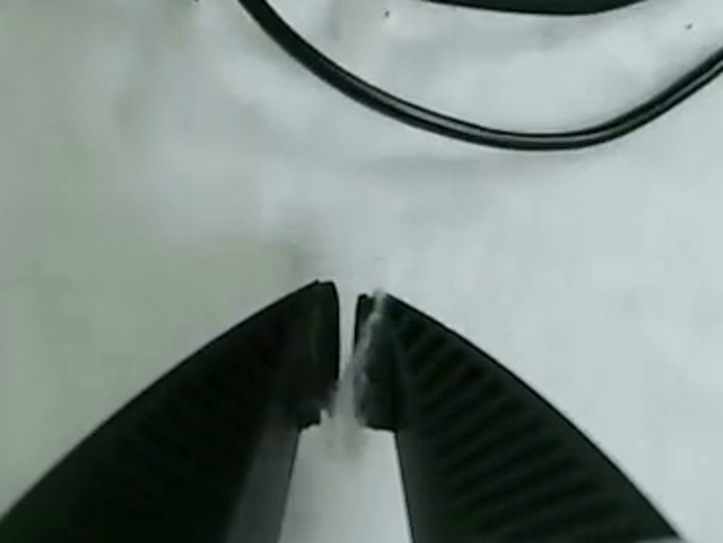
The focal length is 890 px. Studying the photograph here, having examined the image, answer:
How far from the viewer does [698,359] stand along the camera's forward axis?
0.486 feet

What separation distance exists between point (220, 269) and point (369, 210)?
28 millimetres

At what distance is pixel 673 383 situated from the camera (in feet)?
0.485

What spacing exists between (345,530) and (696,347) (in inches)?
2.54

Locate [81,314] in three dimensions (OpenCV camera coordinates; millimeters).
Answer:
(-49, 7, 158)

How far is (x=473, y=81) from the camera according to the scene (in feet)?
0.518

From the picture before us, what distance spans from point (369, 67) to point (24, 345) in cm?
7.8

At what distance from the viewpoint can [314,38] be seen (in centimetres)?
16.2

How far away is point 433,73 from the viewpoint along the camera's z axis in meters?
0.159

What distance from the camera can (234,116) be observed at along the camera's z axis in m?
0.161

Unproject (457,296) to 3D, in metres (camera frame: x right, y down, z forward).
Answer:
(0.016, 0.004, 0.153)

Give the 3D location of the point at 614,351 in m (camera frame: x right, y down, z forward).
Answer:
(0.042, 0.013, 0.149)

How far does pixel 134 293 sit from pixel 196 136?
0.030 m

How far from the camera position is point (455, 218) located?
0.155 metres

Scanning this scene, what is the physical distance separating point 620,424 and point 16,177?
11.4 centimetres

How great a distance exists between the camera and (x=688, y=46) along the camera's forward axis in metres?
0.156

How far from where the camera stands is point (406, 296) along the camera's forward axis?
6.06 inches

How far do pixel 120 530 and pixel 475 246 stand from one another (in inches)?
3.25
